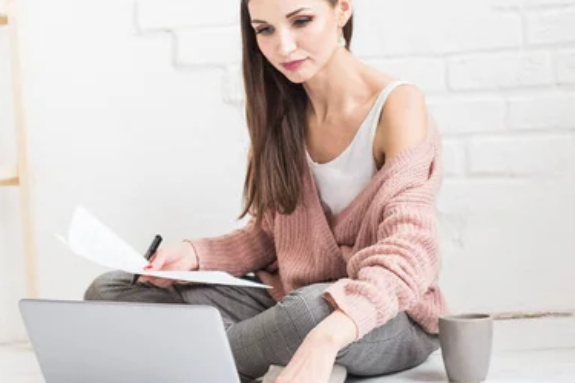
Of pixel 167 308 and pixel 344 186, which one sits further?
pixel 344 186

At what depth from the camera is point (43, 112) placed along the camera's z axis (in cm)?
259

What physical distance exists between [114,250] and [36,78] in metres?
0.91

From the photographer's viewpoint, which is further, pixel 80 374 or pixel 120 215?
pixel 120 215

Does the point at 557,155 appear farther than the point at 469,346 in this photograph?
Yes

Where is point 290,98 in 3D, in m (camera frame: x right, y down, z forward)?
(0.01, -0.17, 2.24)

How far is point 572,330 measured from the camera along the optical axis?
8.33 ft

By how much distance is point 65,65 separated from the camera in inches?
102

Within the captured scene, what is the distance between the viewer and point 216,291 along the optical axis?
227cm

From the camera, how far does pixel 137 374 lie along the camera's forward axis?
166cm

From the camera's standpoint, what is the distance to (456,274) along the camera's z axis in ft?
8.81

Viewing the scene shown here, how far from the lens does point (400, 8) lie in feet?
8.58

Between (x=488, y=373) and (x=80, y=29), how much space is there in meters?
1.12

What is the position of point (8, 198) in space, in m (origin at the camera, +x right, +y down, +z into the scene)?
(-0.59, 0.01, 2.61)

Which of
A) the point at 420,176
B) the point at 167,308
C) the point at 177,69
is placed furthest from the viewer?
the point at 177,69

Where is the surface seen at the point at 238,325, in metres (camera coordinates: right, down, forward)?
(-0.08, 0.23, 2.07)

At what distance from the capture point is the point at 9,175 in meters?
2.49

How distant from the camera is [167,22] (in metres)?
2.58

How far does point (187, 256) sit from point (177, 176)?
37 centimetres

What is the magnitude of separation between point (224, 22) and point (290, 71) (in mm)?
559

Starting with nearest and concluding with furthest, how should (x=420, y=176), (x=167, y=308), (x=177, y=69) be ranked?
(x=167, y=308)
(x=420, y=176)
(x=177, y=69)

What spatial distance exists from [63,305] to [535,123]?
4.34ft

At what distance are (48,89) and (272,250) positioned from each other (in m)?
0.62
